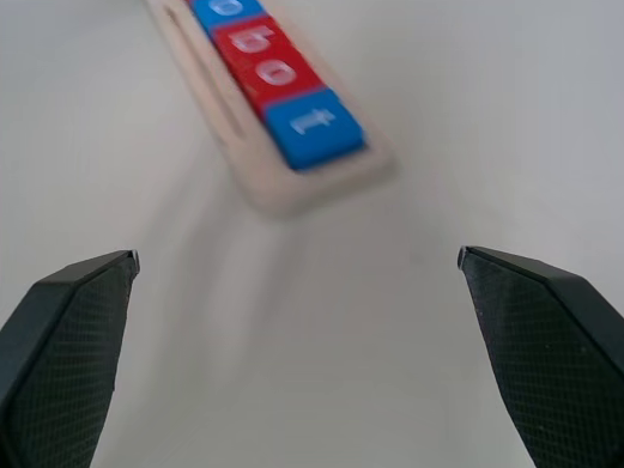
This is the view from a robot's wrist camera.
Which sits closer to the camera, the surface at (255, 299) or the surface at (312, 66), in this frame?
Answer: the surface at (255, 299)
How far is the surface at (132, 13) to the surface at (62, 451)?
Answer: 278 mm
Give me the range from the camera to the surface at (243, 356).
Answer: 148 mm
Is it the surface at (266, 78) or the surface at (62, 451) that's farther from the camera?
Answer: the surface at (266, 78)
Would you say the surface at (294, 53) or the surface at (132, 13) is farther from the camera?
Answer: the surface at (132, 13)
What distance is there between the surface at (243, 356) and the surface at (255, 299)?
Answer: 21 mm
